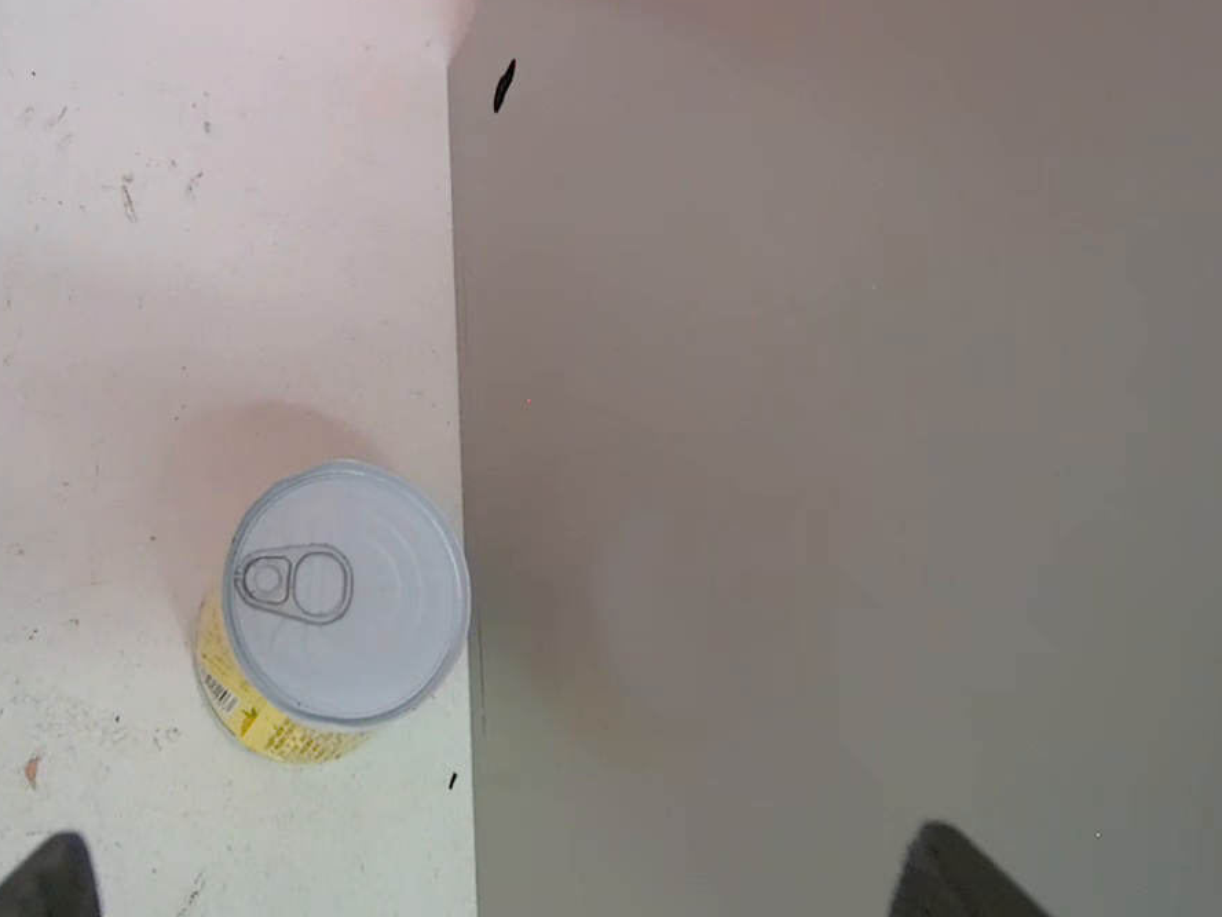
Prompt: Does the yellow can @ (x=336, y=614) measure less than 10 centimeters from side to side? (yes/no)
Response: yes

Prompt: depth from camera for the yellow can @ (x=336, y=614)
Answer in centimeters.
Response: 26.7

